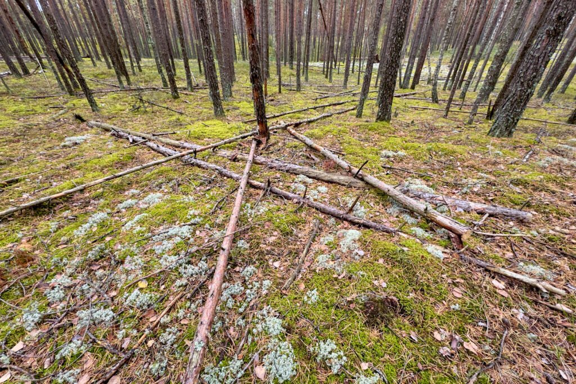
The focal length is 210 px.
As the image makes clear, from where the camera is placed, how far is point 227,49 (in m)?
15.8

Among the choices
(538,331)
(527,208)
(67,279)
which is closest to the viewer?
(538,331)

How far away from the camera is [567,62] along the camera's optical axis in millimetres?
12695

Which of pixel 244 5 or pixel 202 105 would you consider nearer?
pixel 244 5

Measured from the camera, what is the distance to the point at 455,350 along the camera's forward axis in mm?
2168

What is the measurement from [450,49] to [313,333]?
51326 mm

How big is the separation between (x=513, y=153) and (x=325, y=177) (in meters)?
5.55

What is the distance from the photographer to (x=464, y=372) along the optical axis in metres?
2.00

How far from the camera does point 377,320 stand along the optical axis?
2.44 m

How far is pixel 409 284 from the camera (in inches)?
107

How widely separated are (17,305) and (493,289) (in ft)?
19.4

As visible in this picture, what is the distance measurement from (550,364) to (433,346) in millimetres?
1005

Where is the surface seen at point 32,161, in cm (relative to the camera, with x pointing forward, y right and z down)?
(596, -722, -86)

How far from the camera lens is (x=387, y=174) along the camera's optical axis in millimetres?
5102

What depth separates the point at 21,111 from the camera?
34.1ft

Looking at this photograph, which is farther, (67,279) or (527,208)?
(527,208)

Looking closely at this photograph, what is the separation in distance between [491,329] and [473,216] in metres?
2.11

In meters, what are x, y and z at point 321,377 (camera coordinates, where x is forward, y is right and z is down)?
(2.05, 0.33, 1.81)

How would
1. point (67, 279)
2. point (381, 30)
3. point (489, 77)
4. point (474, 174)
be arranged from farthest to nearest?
1. point (381, 30)
2. point (489, 77)
3. point (474, 174)
4. point (67, 279)

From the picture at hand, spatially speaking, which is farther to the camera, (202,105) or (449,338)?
(202,105)

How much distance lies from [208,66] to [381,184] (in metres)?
9.80

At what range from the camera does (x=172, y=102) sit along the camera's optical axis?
1251cm

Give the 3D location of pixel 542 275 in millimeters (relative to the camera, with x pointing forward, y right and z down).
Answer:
(2697, 3259, 1073)
